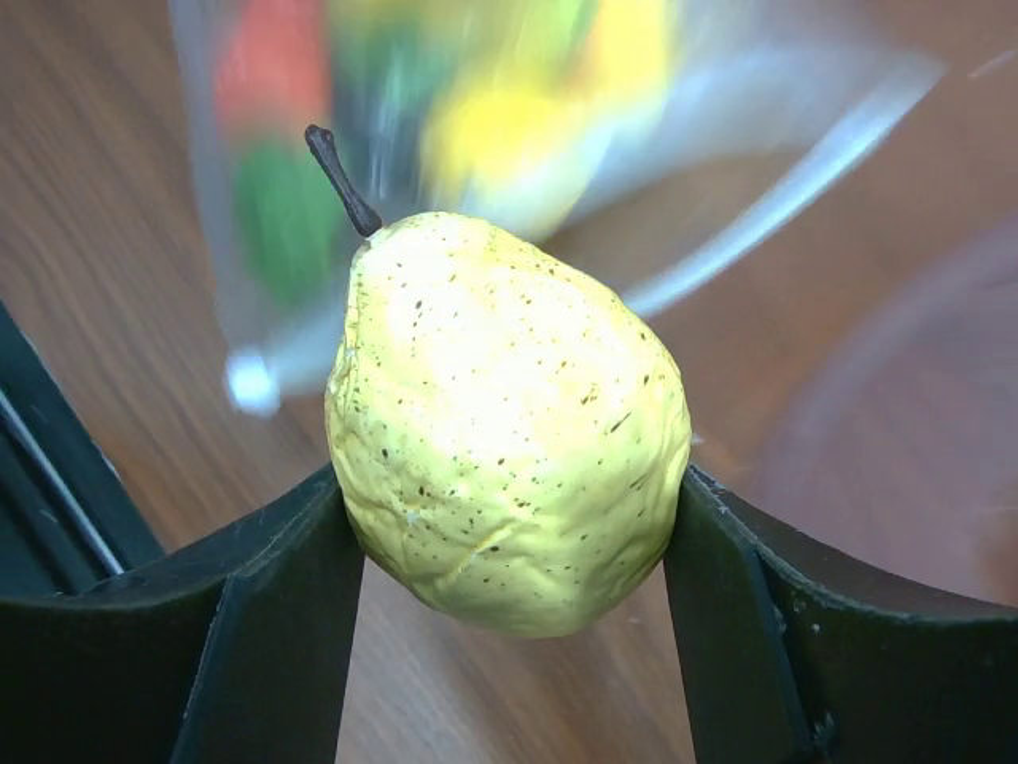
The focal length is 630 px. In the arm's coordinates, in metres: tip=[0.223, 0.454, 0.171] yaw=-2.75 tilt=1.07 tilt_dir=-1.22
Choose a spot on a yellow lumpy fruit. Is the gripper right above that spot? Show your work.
Yellow lumpy fruit: at (506, 417)
Going straight down, the gripper lands at: (516, 467)
Error right in the picture ≈ -0.005 m
Error up in the picture ≈ 0.003 m
Picture right, in the arm's axes = (cos(yaw), sin(yaw)) = (cos(-2.75), sin(-2.75)) = (-0.924, -0.382)
Picture up, in the arm's axes = (-sin(yaw), cos(yaw)) = (0.382, -0.924)
Move = error right × picture right + error up × picture up = -0.005 × (-0.924, -0.382) + 0.003 × (0.382, -0.924) = (0.006, -0.001) m
Goal = tip + move = (0.223, 0.454) + (0.006, -0.001) = (0.229, 0.453) m
Length of the move = √(0.006² + (-0.001)²) = 0.006 m
Lined up (within 0.02 m)? 0.006 < 0.02, so yes
